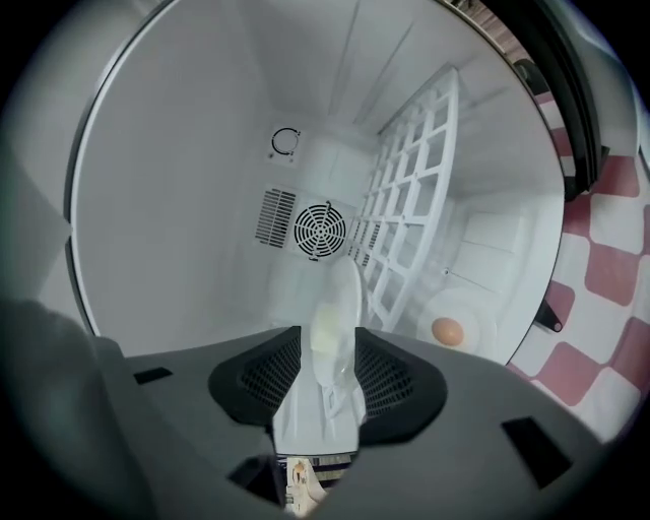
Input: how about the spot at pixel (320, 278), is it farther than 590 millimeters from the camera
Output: No.
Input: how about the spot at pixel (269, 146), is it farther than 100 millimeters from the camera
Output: Yes.
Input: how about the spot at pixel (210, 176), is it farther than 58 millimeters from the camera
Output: Yes.
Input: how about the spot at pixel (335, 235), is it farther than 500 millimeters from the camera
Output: No.
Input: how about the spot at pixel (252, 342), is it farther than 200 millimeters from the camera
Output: No.
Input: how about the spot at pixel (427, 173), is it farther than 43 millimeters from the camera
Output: Yes.
